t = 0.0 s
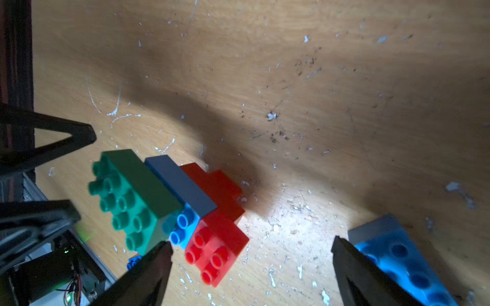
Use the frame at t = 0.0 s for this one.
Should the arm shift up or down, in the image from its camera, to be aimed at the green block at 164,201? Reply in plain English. Direction: up.
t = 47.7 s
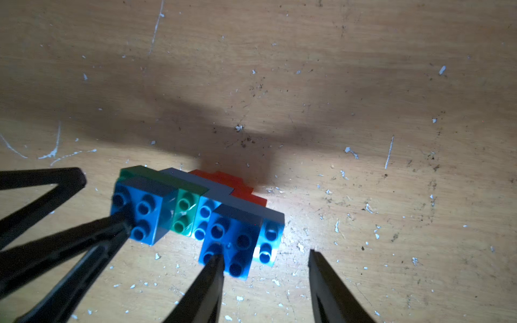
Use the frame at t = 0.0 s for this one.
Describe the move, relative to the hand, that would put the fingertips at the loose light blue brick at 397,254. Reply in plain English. Estimate: 8.2 cm to the right, 0.1 cm down and 0.1 cm back.
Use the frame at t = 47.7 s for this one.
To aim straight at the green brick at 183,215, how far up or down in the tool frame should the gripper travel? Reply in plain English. I'd say 0.4 cm up.
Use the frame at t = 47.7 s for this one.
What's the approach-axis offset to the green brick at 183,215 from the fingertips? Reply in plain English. 2.9 cm forward.
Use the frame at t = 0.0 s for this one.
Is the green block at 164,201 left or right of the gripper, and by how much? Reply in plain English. Approximately 5.0 cm to the left.
